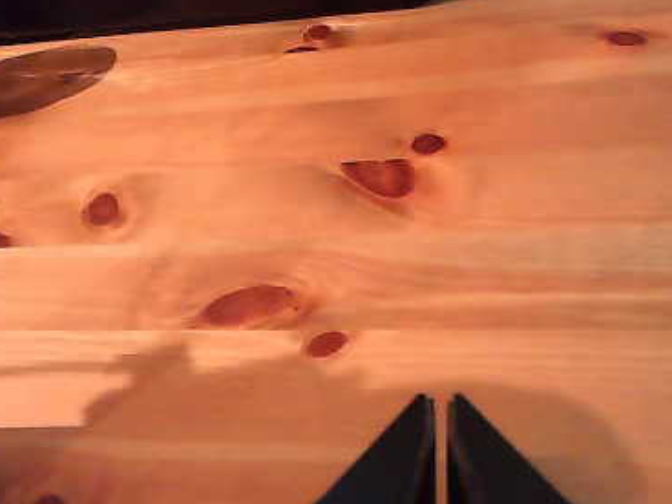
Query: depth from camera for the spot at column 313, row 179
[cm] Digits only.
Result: 35.8
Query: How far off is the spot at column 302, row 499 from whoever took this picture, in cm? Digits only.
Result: 25.0
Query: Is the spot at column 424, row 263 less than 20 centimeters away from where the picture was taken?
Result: No
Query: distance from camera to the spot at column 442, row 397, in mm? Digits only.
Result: 259
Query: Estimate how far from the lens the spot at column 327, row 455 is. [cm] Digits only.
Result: 25.7
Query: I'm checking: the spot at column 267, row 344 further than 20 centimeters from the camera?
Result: Yes
